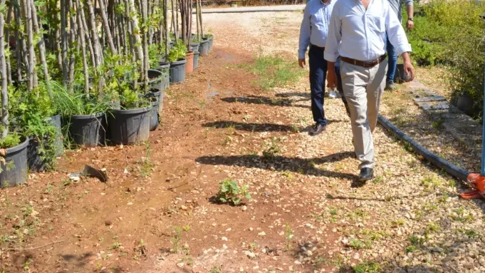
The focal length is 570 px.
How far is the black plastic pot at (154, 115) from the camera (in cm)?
597.5
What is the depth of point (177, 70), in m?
8.344
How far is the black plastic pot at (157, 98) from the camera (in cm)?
617.2
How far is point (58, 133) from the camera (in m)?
4.859
